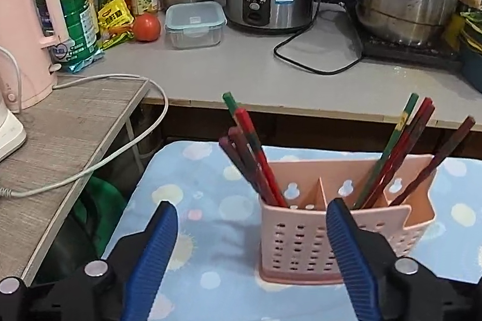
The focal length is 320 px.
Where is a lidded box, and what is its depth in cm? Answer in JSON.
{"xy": [195, 24], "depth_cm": 70.2}
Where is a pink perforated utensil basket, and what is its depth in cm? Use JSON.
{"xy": [302, 235], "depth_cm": 27.7}
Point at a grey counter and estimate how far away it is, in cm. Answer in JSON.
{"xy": [250, 74], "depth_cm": 64.3}
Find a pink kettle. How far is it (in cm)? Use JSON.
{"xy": [16, 39], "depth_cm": 44.2}
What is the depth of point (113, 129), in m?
0.460
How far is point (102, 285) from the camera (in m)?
0.067
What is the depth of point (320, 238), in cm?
27.5
